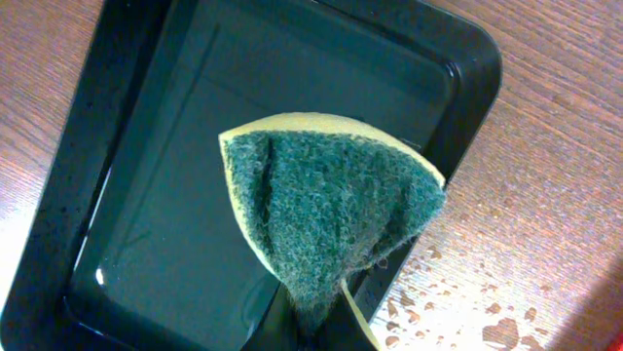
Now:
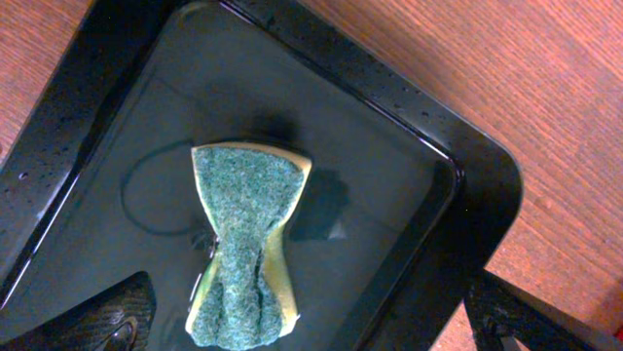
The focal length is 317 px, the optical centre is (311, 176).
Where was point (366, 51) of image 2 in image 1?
out of view
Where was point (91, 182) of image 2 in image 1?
[140, 120]
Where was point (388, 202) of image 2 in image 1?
[386, 112]
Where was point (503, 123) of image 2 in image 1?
[503, 20]
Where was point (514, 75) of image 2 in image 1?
out of view
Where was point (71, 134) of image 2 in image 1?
[119, 77]
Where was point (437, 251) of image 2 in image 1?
[436, 151]
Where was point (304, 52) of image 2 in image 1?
out of view
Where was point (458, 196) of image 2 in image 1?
[455, 97]
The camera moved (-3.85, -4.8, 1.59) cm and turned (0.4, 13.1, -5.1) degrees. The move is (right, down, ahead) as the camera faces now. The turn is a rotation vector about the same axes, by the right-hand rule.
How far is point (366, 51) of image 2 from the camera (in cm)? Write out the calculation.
Same point in image 1: out of view, so can't triangulate
Estimated depth ≈ 12.6 cm
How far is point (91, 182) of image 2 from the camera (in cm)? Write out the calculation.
Same point in image 1: (140, 120)
Lens distortion: small
Without the rotation = (140, 120) rotated by (-0.4, -13.1, 5.1) degrees = (39, 92)
Parallax in y = 92 - 182 = -90 px
Pixels from centre = 92 - 176 = -84 px
Depth = (focal length × move down - pixels from centre × move ahead) / parallax = (317 × (-4.8) - (-84) × 1.59) / (-90) = (-1521.6 - (-133.56)) / (-90) = -1388.04 / (-90) = 15.4 cm
